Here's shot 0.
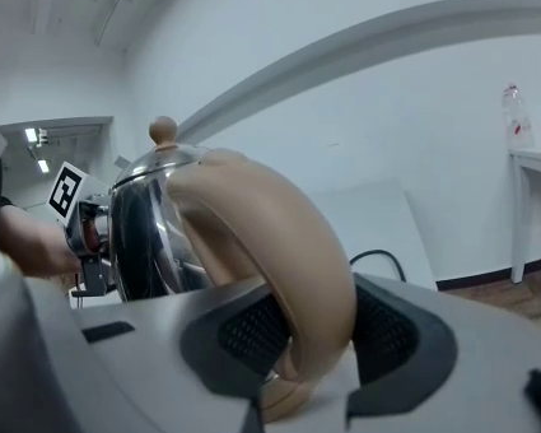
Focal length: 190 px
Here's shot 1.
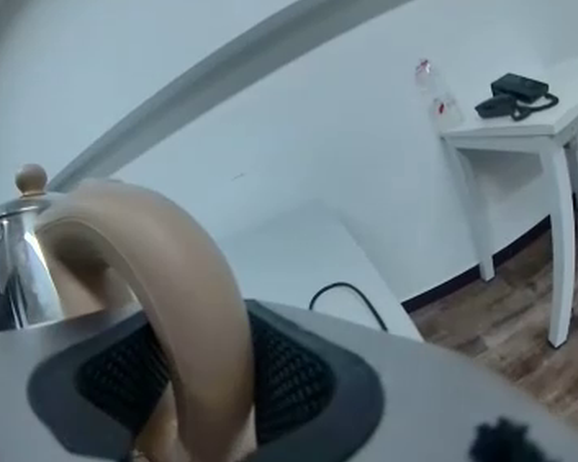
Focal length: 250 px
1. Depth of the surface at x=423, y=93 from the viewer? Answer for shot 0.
~55cm
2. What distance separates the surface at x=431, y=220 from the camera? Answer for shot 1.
~113cm
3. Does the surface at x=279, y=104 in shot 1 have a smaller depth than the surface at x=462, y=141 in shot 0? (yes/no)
No
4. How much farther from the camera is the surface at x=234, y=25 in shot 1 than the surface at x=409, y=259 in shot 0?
48cm
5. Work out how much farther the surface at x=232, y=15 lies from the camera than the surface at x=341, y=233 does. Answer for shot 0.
~39cm
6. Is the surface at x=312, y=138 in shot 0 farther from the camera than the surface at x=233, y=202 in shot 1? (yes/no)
No
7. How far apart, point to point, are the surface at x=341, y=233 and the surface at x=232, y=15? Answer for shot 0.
~137cm
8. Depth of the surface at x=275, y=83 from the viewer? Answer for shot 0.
~94cm
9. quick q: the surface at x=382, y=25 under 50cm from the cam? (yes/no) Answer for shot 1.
No
